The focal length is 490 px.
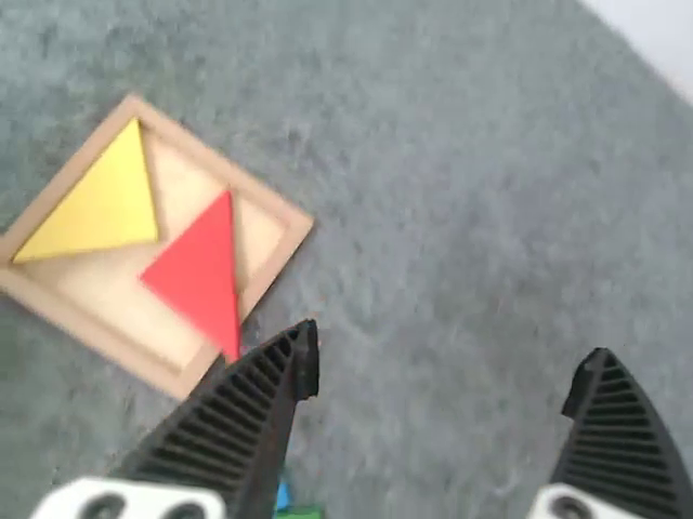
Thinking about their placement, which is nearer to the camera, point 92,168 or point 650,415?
point 650,415

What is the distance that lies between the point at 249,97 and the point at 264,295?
0.12 meters

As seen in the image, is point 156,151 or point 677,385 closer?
point 156,151

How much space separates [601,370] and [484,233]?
213 millimetres

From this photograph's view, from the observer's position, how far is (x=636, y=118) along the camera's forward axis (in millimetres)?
347

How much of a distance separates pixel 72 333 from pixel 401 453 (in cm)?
18.8

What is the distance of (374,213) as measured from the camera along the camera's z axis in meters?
0.29

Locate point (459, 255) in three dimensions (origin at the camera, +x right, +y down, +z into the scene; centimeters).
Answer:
(6.4, -0.3, 30.4)

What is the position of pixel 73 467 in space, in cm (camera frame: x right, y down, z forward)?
(-14.2, 10.4, 24.4)

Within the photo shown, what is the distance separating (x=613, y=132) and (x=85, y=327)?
35.1cm

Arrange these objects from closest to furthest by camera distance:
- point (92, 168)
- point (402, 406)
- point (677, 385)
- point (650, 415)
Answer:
1. point (650, 415)
2. point (92, 168)
3. point (402, 406)
4. point (677, 385)

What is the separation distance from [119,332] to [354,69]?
0.20m

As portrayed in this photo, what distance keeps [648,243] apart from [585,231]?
50 millimetres

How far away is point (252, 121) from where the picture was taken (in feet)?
0.93

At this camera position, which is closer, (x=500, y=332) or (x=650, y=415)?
(x=650, y=415)

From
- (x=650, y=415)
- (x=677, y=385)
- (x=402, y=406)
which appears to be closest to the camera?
(x=650, y=415)

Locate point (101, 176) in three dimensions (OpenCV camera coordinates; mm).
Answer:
(-131, -43, 252)

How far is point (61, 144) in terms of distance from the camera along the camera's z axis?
0.26 meters

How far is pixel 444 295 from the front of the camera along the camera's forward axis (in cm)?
29.8

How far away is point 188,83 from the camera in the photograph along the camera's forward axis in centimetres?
27.8

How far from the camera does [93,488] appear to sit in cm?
7.1

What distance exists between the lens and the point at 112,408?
251mm

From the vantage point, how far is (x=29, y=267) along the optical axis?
24.6 cm
